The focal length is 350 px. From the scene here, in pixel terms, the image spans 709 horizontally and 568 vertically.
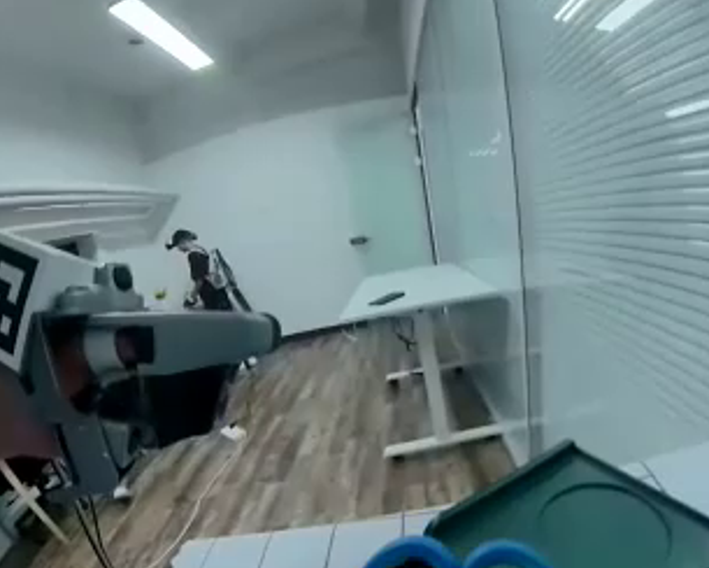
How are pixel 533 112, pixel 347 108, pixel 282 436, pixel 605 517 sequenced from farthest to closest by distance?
pixel 347 108 > pixel 282 436 > pixel 533 112 > pixel 605 517

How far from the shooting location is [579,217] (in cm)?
62.2

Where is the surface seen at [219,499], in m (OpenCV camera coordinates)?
(-0.793, 1.075, 1.677)

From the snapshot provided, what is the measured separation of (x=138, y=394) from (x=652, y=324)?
619mm

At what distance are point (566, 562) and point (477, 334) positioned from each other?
183.1 cm

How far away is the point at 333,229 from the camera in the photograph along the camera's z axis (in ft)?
13.90

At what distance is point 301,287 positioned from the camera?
4382 millimetres

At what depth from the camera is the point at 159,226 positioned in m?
4.54

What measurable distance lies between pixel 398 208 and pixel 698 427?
12.917 feet

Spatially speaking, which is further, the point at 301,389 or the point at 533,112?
the point at 301,389

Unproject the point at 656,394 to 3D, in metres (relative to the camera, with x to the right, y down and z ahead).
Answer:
(0.462, 0.144, 0.390)

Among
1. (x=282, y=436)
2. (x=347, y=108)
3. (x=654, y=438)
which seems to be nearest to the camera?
(x=654, y=438)

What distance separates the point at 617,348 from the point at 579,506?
0.49m

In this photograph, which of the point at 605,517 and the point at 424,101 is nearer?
the point at 605,517

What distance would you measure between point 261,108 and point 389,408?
3681mm

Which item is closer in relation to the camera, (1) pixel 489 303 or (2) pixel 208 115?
(1) pixel 489 303

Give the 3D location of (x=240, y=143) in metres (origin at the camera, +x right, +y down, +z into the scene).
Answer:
(-1.327, -1.628, 4.277)

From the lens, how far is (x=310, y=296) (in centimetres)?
438.7

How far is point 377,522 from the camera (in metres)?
0.28

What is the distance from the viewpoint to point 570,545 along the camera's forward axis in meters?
0.13

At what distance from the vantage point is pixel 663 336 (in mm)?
378

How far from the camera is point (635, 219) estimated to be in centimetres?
44.3

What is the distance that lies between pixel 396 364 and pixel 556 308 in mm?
2155
